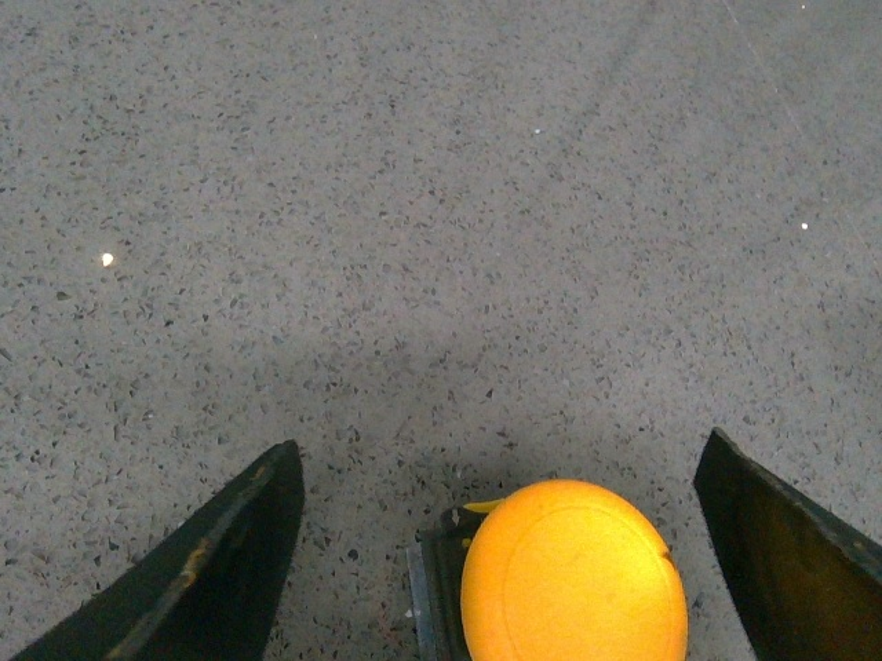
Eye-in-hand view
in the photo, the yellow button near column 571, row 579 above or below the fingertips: below
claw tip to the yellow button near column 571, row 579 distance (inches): 1
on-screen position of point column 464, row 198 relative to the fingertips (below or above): above
